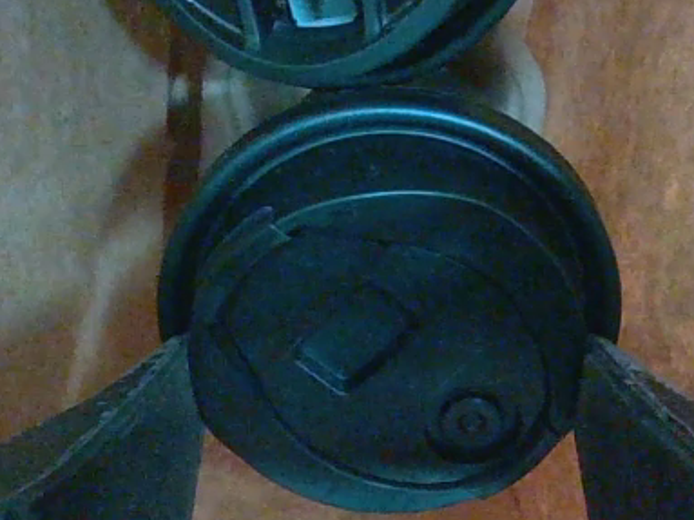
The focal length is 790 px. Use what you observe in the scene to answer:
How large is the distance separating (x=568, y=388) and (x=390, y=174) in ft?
0.16

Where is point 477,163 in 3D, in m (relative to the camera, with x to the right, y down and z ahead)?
(0.022, -0.016, 0.131)

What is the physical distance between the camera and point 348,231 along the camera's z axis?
127 mm

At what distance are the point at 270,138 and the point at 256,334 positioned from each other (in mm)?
33

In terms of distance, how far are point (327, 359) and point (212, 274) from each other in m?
0.03

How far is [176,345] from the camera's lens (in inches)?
5.21

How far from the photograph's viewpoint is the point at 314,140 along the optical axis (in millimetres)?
135

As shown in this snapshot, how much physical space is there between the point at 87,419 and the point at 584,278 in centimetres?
8.3

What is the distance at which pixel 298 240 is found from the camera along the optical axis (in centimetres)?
12.7

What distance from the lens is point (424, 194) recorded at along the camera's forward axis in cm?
12.4

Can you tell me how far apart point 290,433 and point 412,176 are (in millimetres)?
49

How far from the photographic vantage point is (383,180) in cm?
12.6

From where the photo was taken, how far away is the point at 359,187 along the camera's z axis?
0.413 ft

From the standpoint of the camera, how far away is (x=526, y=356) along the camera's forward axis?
0.13 m

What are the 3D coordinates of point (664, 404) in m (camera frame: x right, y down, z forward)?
(0.045, 0.020, 0.107)

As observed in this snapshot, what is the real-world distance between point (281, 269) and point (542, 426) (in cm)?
5.3

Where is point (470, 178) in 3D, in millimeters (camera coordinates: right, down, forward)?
(20, -13, 128)

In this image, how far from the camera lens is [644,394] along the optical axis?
112mm
